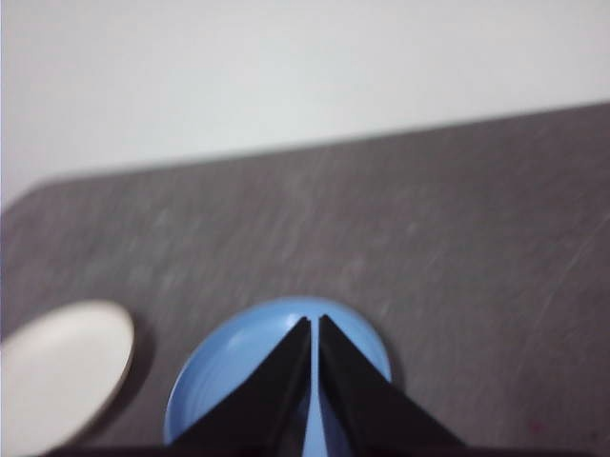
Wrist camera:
**Question:** What's the distance to the surface at (210, 21) from the camera position, in meters? Round it.
**Answer:** 0.68 m

**Question:** What's the distance to the surface at (267, 391) from the camera position, in meters? Round it.
**Answer:** 0.08 m

**Question:** What's the distance to the surface at (66, 179) from the camera position, in meters? Round it.
**Answer:** 0.93 m

**Question:** What's the distance to the surface at (548, 96) from the camera position, in meters? Round it.
**Answer:** 0.67 m

**Question:** What's the distance to the surface at (217, 219) from the camera position, in meters? Round it.
**Answer:** 0.65 m

